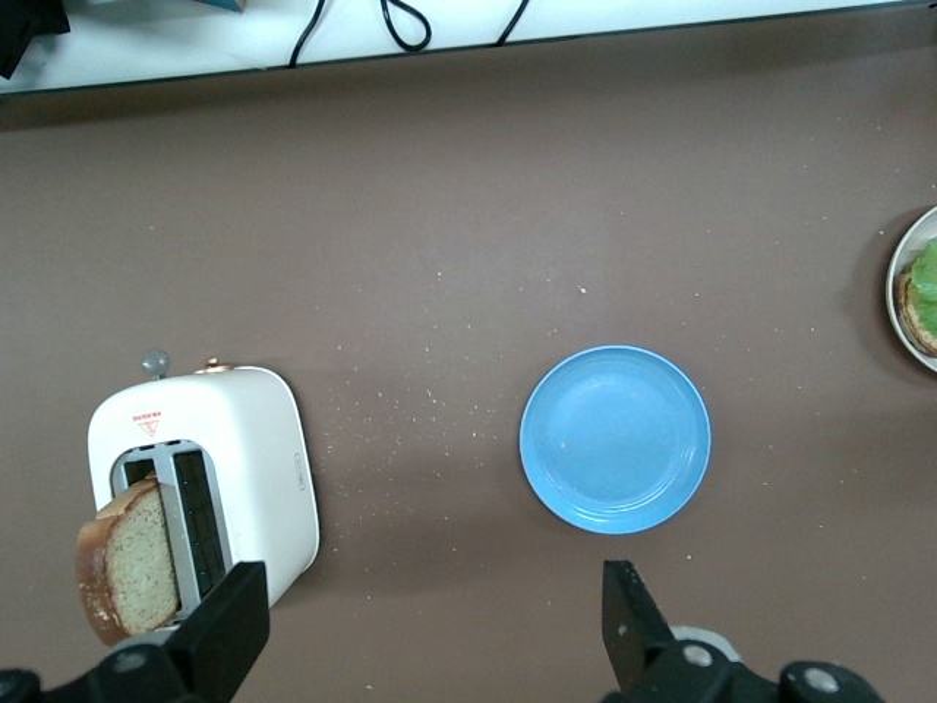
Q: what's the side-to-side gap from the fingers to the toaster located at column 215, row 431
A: left 19.9 cm
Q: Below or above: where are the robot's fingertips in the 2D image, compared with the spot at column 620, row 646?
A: above
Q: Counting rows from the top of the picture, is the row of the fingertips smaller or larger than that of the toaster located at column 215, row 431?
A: larger
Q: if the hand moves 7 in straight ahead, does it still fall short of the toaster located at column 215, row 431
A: yes
